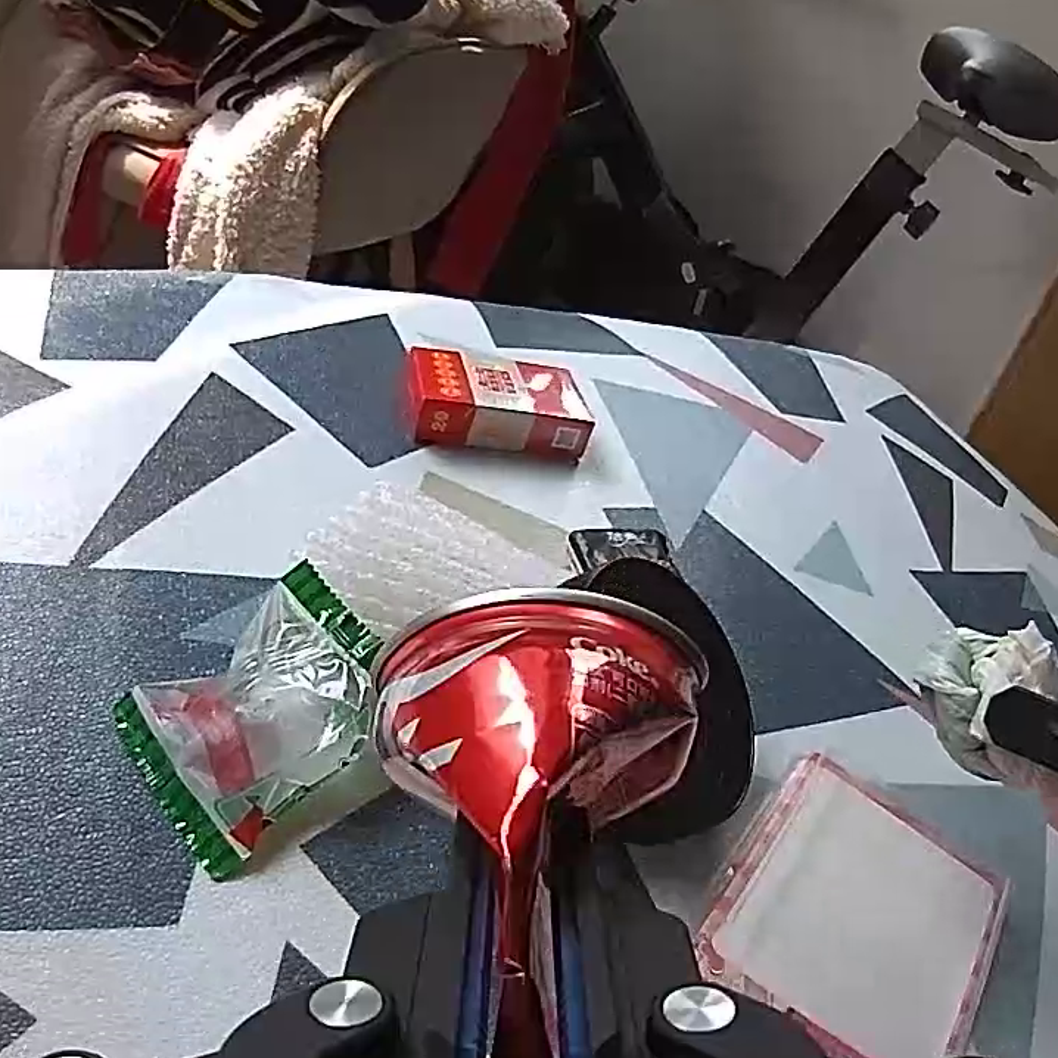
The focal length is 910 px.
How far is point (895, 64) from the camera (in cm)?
110.3
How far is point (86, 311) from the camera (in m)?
0.44
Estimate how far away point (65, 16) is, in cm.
78.6
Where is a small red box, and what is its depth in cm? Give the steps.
Pixel: (467, 398)
Edges: (406, 392), (591, 414)
Size in the image = sqrt((591 - 406)^2 + (414 - 392)^2) = 186 px
Physical size: about 9.3 cm
Depth = focal length * physical size / size in the image = 910 * 9.3 / 186 = 45.5 cm
